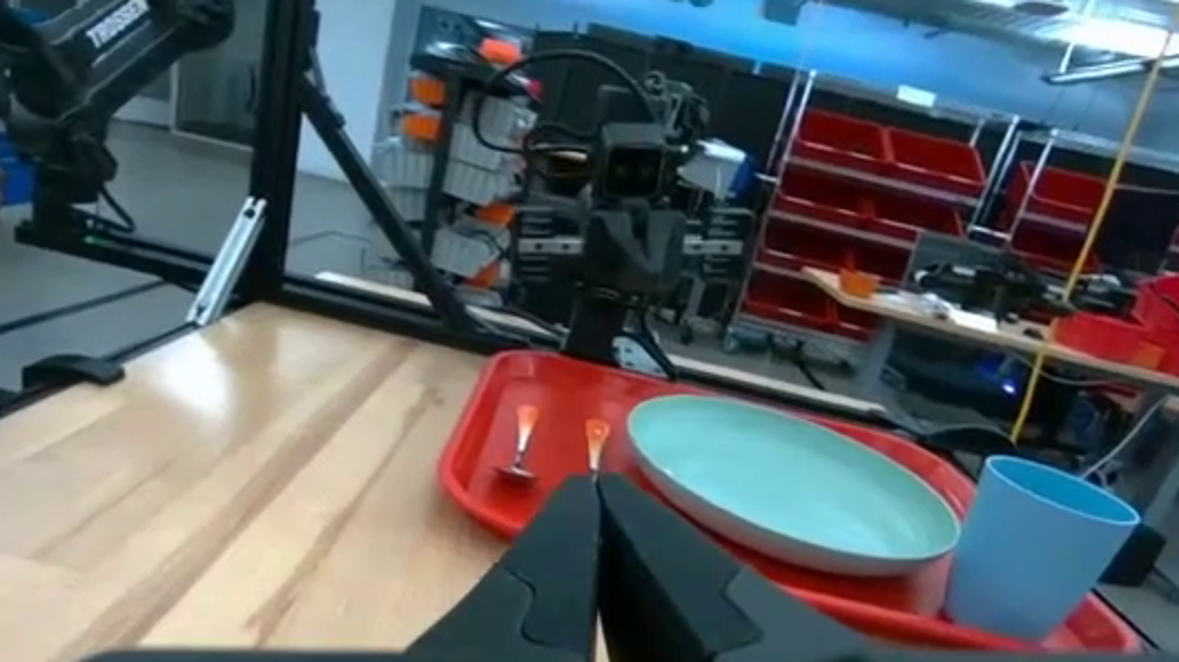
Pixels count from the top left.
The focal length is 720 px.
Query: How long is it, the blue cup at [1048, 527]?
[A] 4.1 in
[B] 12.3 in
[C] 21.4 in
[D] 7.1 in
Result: [A]
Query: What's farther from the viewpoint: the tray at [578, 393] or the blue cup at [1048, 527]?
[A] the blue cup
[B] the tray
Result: [B]
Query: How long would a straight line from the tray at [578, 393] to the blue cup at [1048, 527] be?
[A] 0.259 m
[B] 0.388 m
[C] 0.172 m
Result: [B]
